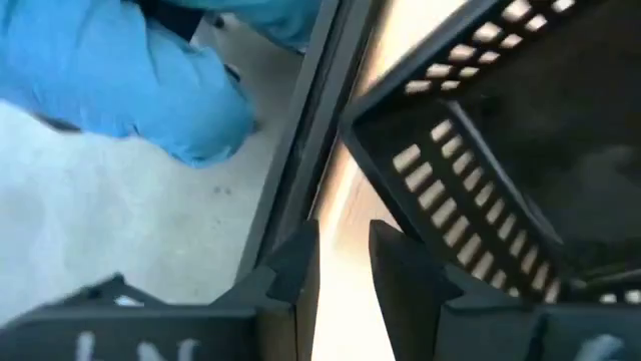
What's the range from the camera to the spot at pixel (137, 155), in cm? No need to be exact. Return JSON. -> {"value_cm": 98}
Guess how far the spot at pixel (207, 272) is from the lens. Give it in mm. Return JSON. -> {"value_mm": 969}
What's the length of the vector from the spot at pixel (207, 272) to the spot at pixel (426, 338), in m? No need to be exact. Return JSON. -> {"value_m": 1.00}
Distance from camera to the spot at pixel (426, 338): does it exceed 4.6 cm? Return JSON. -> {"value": true}
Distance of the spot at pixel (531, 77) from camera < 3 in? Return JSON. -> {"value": false}
